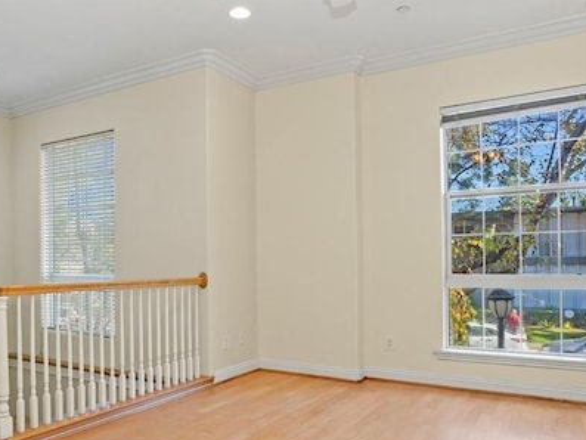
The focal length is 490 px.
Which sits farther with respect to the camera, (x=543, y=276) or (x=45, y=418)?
(x=543, y=276)

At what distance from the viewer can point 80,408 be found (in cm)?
318

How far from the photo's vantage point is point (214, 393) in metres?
4.09

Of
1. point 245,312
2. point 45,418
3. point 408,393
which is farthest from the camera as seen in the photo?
point 245,312

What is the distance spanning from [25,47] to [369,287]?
3.80 meters

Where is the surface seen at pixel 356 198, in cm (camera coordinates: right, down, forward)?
(58, -19, 479)

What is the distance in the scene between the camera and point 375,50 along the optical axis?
15.5 ft

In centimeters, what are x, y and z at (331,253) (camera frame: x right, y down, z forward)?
(36, 33, 481)

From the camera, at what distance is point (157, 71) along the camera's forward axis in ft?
15.8

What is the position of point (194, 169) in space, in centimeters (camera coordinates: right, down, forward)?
(-93, -47, 459)

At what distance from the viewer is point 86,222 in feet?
17.1

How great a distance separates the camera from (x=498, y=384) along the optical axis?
14.0 feet

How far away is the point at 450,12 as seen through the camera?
13.5 ft

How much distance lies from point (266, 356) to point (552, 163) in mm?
3100

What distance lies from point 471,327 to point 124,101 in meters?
3.99

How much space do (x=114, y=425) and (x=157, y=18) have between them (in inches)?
122

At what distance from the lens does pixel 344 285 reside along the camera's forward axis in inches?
186

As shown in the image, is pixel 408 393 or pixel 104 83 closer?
pixel 408 393

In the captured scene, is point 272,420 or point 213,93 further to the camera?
point 213,93

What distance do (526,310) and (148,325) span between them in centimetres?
321

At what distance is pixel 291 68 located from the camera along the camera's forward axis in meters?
5.03

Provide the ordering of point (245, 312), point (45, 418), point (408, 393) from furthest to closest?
point (245, 312), point (408, 393), point (45, 418)

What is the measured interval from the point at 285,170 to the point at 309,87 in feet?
2.71
